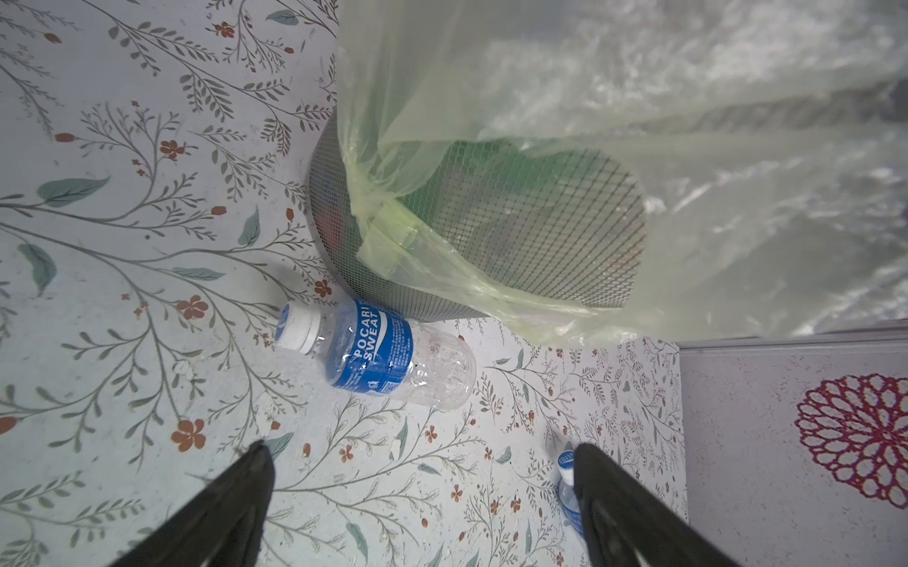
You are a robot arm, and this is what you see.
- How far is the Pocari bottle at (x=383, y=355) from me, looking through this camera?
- 0.219 m or so.
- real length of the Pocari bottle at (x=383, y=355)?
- close to 0.166 m
